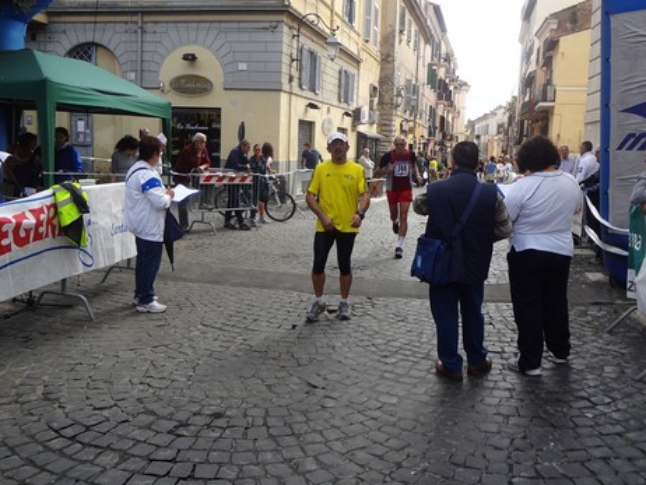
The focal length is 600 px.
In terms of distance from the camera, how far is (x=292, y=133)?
1894cm

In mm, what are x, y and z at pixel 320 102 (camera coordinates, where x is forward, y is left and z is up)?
(21486, 75, 5022)

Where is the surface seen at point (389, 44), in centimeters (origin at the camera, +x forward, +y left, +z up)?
(3387, -378, 1129)

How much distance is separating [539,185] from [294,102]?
15.3 meters

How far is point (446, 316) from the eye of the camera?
13.9 ft

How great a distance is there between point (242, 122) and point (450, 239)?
551 inches

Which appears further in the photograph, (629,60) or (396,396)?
(629,60)

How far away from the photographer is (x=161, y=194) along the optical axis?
5.66 meters

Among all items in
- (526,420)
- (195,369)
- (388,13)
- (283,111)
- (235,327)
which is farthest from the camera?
(388,13)

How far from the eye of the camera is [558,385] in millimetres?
4228

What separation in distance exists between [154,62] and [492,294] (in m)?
14.2

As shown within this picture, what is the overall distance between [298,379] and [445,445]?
49.1 inches

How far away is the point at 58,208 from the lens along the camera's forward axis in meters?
5.45

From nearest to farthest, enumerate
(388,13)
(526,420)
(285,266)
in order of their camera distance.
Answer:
(526,420) < (285,266) < (388,13)

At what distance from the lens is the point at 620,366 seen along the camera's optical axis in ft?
15.0

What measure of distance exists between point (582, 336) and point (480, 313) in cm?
163

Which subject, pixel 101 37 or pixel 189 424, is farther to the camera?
pixel 101 37

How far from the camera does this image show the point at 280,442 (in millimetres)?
3355

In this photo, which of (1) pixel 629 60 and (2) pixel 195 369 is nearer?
(2) pixel 195 369

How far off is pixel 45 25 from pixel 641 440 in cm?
1968

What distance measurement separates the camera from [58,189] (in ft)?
18.1

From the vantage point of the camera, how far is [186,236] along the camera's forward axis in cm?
1071

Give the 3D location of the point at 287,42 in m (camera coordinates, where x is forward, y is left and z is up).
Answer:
(17.55, 1.05, 5.88)
